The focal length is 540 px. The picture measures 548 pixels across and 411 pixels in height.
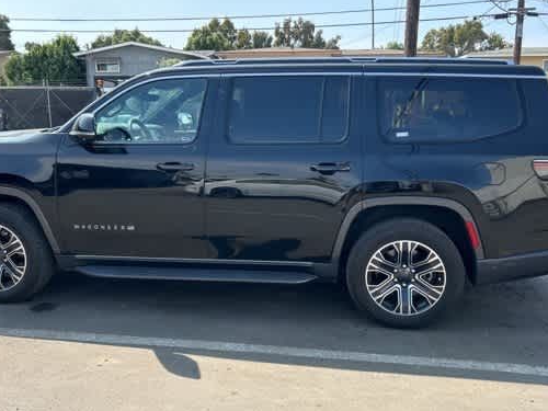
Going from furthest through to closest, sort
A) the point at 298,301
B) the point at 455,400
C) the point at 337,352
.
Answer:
the point at 298,301
the point at 337,352
the point at 455,400

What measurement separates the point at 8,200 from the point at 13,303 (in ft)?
2.90

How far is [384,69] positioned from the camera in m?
4.20

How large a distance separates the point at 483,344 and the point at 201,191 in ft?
7.92

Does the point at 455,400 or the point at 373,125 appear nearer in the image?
the point at 455,400

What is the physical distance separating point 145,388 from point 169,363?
13.3 inches

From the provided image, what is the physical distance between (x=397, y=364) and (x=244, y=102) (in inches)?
88.3

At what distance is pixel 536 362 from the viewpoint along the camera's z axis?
375 cm

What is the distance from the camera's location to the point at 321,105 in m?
4.15

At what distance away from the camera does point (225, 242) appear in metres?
4.26

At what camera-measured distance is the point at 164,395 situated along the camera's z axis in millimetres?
3259

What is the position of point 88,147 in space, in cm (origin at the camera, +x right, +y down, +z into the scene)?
(-148, -46, 430)

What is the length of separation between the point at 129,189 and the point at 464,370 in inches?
110

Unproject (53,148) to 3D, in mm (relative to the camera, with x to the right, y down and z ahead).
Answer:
(-1779, -459, 4332)

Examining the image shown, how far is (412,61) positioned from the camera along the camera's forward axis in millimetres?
4267

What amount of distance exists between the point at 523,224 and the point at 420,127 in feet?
3.43

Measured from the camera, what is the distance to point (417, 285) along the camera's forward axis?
4.14 m

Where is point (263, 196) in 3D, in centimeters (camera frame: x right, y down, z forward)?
(-8, -7, 412)

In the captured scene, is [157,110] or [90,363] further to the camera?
[157,110]

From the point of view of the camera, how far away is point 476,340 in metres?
4.08

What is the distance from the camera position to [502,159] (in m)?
3.95

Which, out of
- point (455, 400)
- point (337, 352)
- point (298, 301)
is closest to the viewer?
point (455, 400)

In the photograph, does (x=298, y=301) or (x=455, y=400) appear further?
(x=298, y=301)
